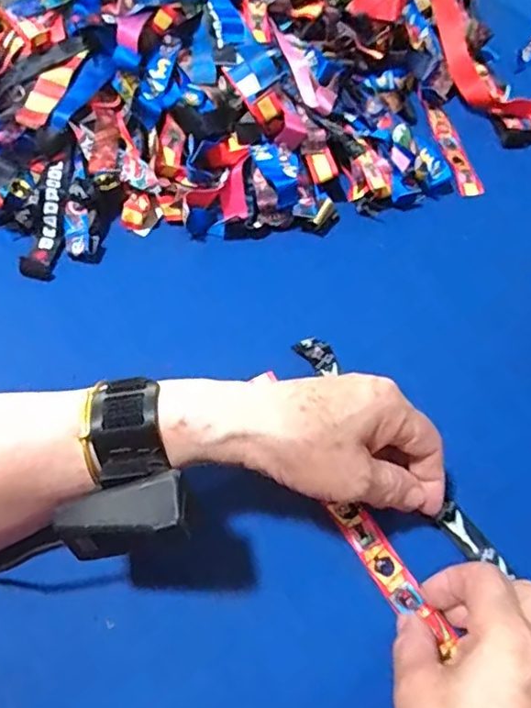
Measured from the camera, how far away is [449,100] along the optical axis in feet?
1.897

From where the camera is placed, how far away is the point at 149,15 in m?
0.462

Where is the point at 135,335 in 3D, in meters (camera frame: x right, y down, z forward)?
(-0.112, -0.016, 0.506)

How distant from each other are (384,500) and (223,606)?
11.8cm

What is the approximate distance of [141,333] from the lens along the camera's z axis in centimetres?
50.6

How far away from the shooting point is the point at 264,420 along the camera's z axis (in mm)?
293

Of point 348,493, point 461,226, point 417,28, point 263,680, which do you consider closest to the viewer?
point 348,493

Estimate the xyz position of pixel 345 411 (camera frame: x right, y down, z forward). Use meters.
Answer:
(0.041, 0.030, 0.302)

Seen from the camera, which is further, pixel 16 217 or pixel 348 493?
pixel 16 217

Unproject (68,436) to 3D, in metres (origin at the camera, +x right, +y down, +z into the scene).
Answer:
(-0.102, 0.042, 0.302)

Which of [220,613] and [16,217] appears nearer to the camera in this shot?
[220,613]

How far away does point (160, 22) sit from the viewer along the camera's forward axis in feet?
1.515

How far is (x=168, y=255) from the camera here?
483 millimetres

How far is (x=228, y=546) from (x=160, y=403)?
120mm

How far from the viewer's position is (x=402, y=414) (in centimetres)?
31.7

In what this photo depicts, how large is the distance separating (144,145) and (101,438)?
0.286 m

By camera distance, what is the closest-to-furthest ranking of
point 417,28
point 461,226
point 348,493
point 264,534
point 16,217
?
1. point 348,493
2. point 264,534
3. point 16,217
4. point 461,226
5. point 417,28

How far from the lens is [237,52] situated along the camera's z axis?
47.6 centimetres

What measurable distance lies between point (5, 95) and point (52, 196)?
0.101 meters

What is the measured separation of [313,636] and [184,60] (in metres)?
0.434

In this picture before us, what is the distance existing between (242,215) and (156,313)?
0.364 feet

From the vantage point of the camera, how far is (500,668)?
26.4cm

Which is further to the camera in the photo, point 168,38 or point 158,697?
point 168,38
